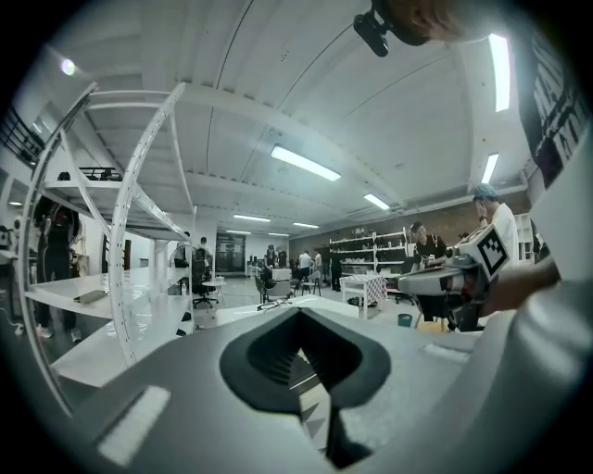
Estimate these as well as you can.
Operator: What depth does the camera see the spot at pixel 329,172 at? A rough figure will do.
Robot: That's 7 feet.
Operator: What depth does the camera see the spot at pixel 248,200 at? A rough figure will do.
Robot: That's 13 feet.
Operator: What depth does the camera see the spot at pixel 410,138 at? A rough figure will do.
Robot: That's 5 feet.
Operator: What depth does the camera see the spot at pixel 266,235 at? A rough figure will do.
Robot: That's 17 feet.
Operator: What depth does the camera see the spot at pixel 321,145 at? A rough figure will do.
Robot: That's 6 feet.
Operator: What depth does the camera see the spot at pixel 396,168 at? A rough figure will do.
Robot: That's 7 feet.
